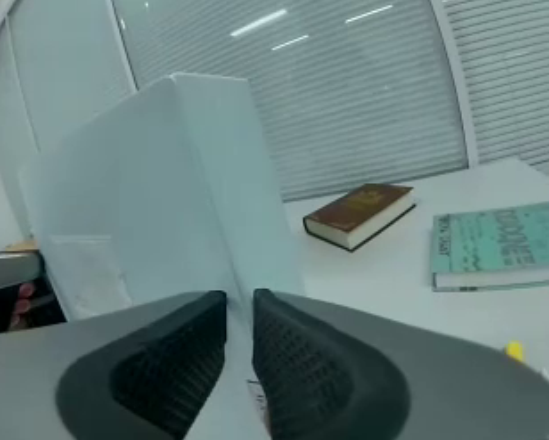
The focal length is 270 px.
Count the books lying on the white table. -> Two
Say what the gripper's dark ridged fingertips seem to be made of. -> Rubber or soft plastic
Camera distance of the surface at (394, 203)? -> 59.6 cm
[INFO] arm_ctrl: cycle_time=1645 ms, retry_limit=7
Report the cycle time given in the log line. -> 1645 ms
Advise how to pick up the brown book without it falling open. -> Grip it firmly by the spine
